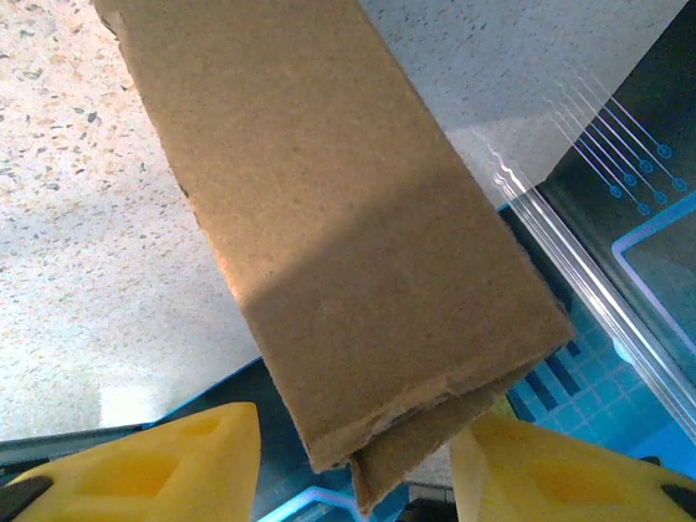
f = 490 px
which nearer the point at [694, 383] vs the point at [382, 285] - the point at [382, 285]
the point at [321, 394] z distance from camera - 7 centimetres
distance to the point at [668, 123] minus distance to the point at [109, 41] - 36 centimetres
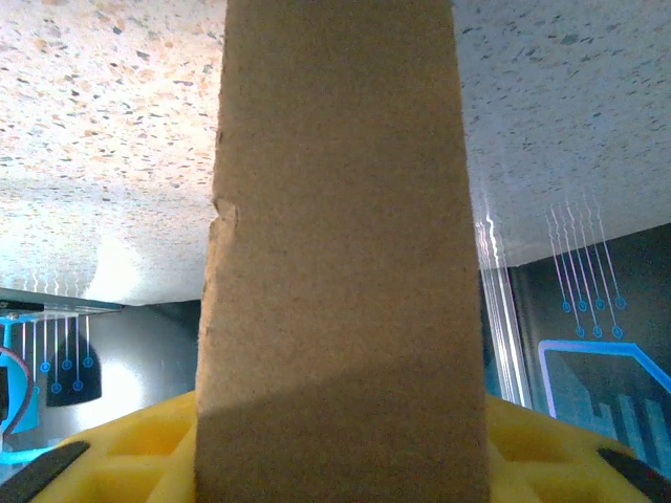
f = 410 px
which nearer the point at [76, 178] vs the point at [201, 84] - the point at [201, 84]
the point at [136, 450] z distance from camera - 7 centimetres
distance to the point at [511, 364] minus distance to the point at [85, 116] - 67 centimetres
